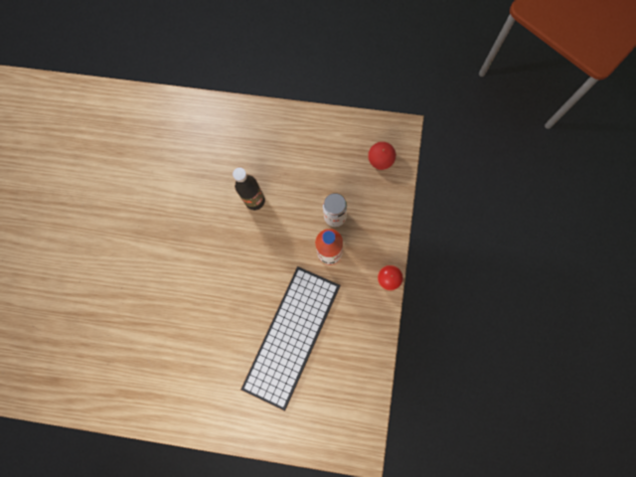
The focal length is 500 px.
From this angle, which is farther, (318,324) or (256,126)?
(256,126)

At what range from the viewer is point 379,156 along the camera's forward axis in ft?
4.466

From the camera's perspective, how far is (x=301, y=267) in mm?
1366

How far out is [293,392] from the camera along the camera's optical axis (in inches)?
51.26

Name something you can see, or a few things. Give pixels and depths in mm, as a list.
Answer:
- jar (335,210): 1269 mm
- bottle (329,246): 1197 mm
- keyboard (290,338): 1328 mm

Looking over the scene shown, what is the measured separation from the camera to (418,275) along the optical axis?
83.98 inches

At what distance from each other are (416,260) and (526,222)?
50.4cm

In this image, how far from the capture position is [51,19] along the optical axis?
8.039ft

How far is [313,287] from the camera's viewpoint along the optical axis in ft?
4.436

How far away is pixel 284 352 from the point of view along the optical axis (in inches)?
52.01

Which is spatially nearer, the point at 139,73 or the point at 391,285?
the point at 391,285

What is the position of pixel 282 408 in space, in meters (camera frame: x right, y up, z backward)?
(-0.091, -0.440, -1.293)

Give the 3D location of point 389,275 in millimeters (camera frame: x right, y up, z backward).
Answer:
(185, -97, -1303)

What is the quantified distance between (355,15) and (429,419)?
6.087ft

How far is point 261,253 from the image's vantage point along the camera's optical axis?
4.562ft

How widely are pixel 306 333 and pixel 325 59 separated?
150.1cm

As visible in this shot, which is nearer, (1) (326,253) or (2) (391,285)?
(1) (326,253)

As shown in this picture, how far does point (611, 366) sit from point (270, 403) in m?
1.507
